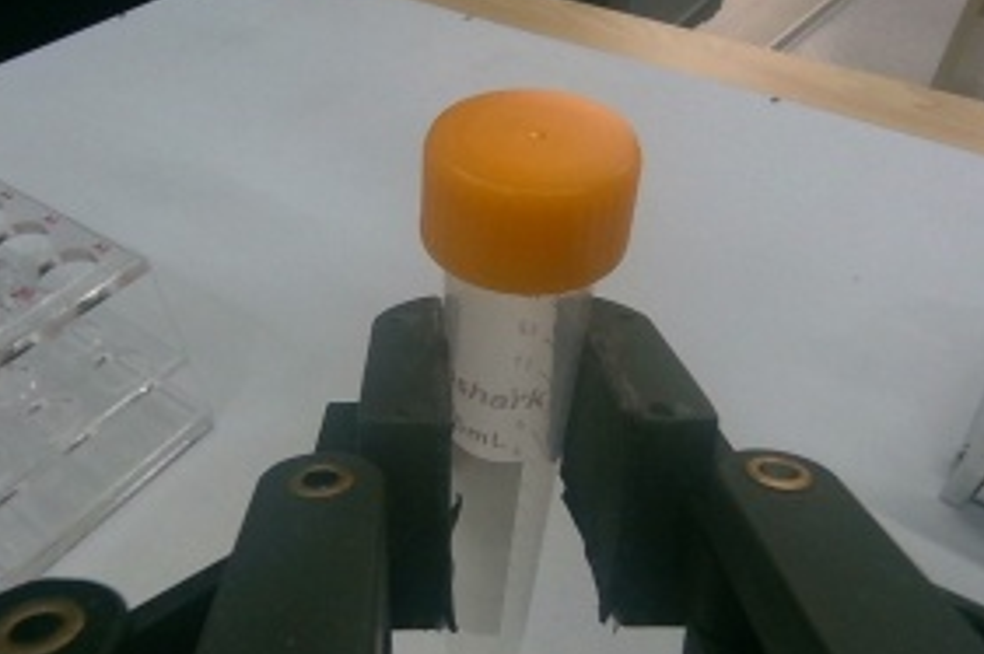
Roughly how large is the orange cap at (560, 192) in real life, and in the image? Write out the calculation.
Real size ≈ 1.8 cm
Opposite edges: (425, 192), (635, 192)
Apparent size = 635 - 425 = 210 px
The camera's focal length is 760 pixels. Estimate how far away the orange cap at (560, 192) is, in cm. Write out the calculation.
Depth = focal length · real size / apparent size = 760 · 1.8 / 210 = 6.5 cm
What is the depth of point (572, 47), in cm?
44.5
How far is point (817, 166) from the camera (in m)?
0.35
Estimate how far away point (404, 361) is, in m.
0.08
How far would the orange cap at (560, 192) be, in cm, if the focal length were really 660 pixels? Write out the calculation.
Depth = focal length · real size / apparent size = 660 · 1.8 / 210 = 5.7 cm
